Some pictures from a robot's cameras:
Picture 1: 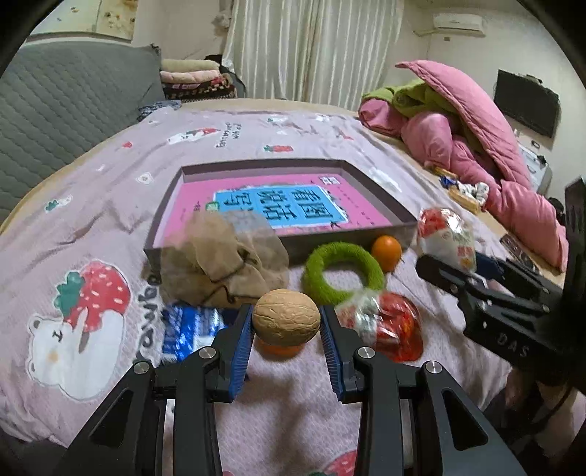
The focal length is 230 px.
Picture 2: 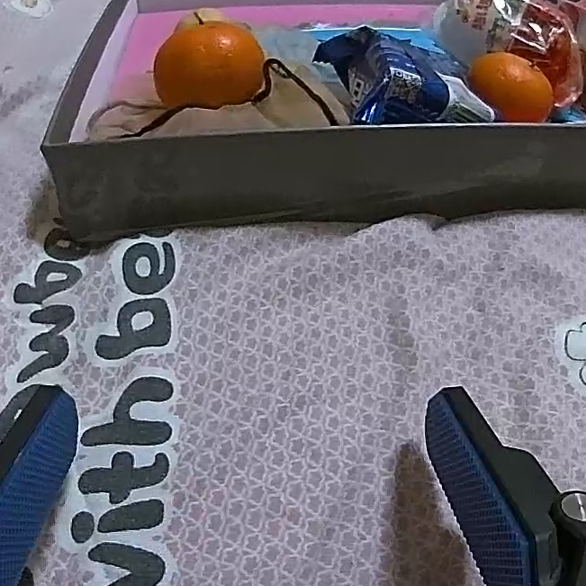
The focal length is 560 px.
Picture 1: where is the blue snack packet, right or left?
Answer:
Left
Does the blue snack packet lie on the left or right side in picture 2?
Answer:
Right
